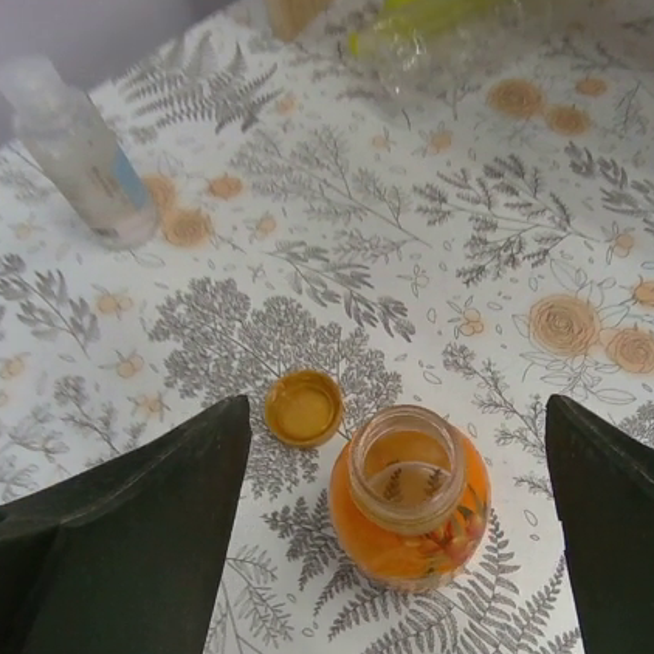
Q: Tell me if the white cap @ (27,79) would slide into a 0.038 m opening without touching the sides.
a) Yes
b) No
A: a) Yes
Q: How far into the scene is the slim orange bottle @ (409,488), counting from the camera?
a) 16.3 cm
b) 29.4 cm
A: b) 29.4 cm
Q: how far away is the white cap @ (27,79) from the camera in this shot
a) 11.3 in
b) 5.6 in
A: a) 11.3 in
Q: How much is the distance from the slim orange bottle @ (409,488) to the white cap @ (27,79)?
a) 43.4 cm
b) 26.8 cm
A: b) 26.8 cm
